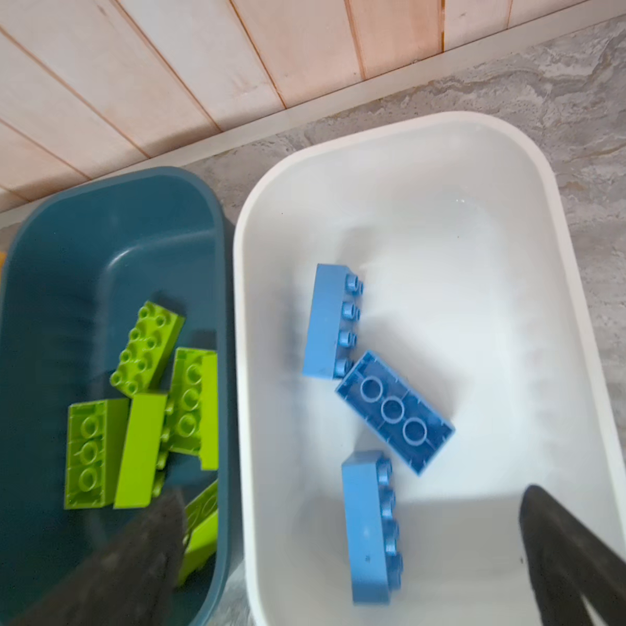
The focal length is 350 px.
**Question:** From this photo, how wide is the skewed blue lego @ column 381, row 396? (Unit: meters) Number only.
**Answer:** 0.032

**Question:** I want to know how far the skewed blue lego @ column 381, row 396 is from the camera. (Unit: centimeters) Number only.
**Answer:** 19.9

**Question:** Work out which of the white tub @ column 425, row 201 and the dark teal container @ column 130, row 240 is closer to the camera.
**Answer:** white tub

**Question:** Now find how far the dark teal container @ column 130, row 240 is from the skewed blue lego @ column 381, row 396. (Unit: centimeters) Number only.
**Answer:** 23.1

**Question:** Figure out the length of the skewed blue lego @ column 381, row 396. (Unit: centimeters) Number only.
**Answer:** 6.3

